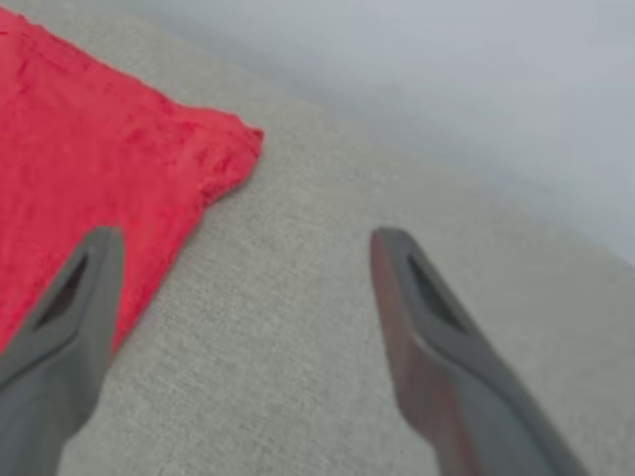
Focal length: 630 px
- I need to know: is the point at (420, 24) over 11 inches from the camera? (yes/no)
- Yes
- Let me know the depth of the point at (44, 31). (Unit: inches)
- 15 inches
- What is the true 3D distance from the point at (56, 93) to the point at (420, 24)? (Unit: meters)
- 0.32 meters
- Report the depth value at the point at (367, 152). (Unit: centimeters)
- 42 centimeters
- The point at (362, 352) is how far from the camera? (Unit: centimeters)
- 33 centimeters
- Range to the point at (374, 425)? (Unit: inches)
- 12 inches
